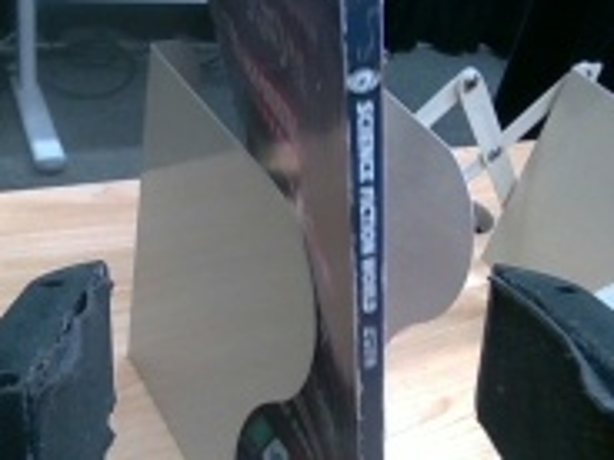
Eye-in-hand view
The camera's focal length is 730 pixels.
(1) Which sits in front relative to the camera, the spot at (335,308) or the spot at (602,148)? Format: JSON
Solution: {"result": "spot at (335,308)"}
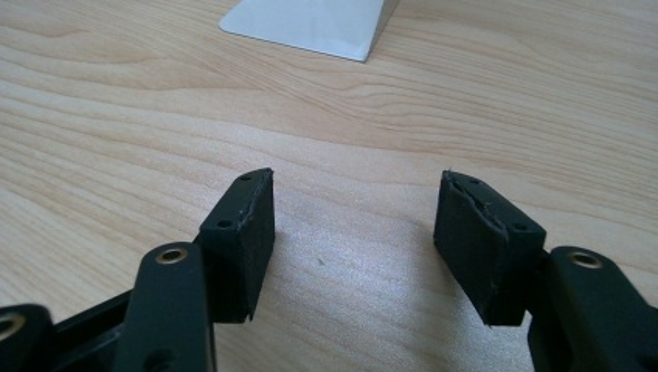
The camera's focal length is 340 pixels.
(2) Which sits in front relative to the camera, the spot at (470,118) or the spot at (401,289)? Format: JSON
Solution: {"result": "spot at (401,289)"}
